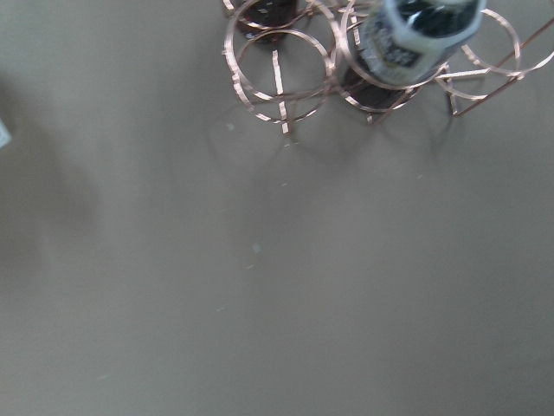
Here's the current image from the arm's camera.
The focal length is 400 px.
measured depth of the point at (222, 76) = 422mm.
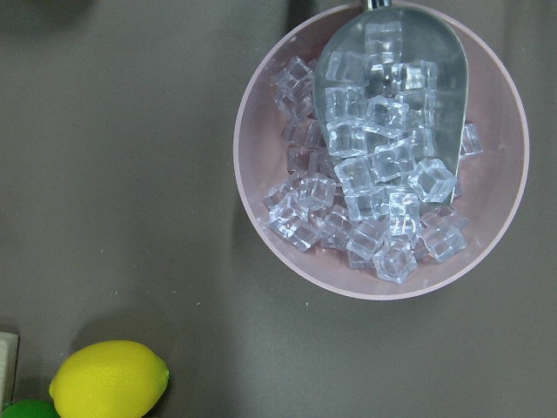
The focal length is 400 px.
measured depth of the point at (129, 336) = 362mm.
